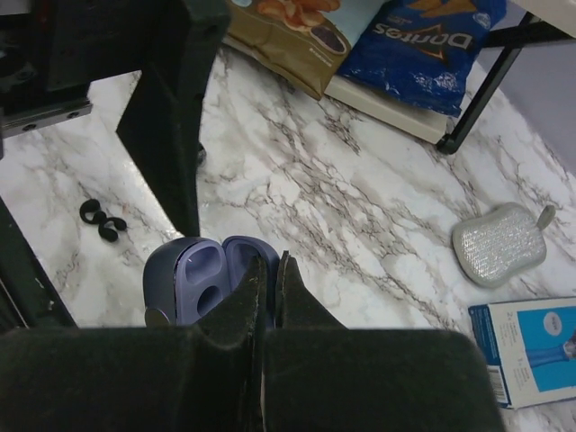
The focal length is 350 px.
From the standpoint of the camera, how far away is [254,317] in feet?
0.276

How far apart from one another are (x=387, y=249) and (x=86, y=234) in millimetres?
337

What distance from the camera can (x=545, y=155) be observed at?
1.890 ft

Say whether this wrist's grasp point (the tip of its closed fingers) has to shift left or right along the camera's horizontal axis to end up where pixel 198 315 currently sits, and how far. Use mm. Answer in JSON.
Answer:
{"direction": "left", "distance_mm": 30}

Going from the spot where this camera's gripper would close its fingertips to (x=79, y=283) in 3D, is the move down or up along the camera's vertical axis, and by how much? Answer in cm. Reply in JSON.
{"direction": "down", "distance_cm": 4.4}

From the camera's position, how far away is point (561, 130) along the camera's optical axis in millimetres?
568

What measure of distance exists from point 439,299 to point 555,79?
403mm

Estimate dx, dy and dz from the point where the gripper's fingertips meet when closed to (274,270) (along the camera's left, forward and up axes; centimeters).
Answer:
(0.0, -2.0, 0.0)

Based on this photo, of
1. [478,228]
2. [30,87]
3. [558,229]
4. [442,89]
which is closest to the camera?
[30,87]

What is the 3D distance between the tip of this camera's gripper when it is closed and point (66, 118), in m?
0.123

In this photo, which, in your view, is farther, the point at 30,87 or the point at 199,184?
the point at 199,184

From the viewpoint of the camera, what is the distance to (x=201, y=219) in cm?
38.9

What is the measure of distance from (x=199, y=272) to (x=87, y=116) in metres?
0.346

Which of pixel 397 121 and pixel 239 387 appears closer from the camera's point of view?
pixel 239 387

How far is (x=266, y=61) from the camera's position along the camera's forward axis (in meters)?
0.425

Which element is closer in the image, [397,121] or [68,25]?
[68,25]

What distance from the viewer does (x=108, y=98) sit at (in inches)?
15.98

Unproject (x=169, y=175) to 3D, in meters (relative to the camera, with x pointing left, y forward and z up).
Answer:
(0.061, 0.179, 0.022)

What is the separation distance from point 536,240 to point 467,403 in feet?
1.840

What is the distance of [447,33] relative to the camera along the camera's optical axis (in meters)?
0.465

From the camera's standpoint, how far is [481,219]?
1.563 ft

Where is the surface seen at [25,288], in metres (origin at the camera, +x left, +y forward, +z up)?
(0.250, 0.329, -0.067)

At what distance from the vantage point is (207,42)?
13.3cm

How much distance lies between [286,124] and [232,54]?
124 mm

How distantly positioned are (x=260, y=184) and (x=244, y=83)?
0.146m

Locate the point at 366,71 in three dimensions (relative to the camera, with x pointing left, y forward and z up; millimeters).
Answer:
(-99, 456, 190)

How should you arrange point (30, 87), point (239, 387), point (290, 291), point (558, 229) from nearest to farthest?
1. point (239, 387)
2. point (290, 291)
3. point (30, 87)
4. point (558, 229)
